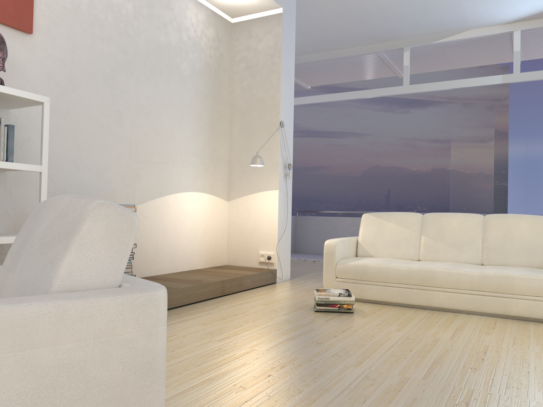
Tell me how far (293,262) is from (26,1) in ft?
18.2

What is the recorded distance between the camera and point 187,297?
13.3ft

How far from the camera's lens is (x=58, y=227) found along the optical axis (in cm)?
147

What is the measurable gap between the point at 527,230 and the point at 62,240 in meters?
4.13

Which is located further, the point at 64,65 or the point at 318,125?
the point at 318,125

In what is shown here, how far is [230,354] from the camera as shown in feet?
8.83

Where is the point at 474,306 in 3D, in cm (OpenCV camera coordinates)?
(169, 86, 391)

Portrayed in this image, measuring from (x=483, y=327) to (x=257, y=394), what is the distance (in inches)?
84.7

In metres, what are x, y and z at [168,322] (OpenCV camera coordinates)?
(-0.75, 0.87, 3.43)

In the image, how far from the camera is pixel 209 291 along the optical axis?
4.33 m

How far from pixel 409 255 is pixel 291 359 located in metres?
2.47

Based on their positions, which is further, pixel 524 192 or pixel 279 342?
pixel 524 192

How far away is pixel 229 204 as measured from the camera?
19.1 ft

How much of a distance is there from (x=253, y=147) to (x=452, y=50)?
13.3 ft

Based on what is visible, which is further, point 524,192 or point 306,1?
point 524,192

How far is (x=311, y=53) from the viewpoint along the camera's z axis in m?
8.11

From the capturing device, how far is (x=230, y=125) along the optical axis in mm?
5843

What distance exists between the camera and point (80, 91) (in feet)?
12.8

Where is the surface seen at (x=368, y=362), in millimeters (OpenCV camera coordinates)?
(534, 879, 2593)

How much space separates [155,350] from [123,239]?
0.35 meters

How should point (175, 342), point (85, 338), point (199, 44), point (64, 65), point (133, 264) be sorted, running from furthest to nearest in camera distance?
point (199, 44) > point (133, 264) > point (64, 65) > point (175, 342) > point (85, 338)

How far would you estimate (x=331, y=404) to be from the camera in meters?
2.01

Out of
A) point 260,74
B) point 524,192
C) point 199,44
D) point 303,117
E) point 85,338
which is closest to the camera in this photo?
point 85,338
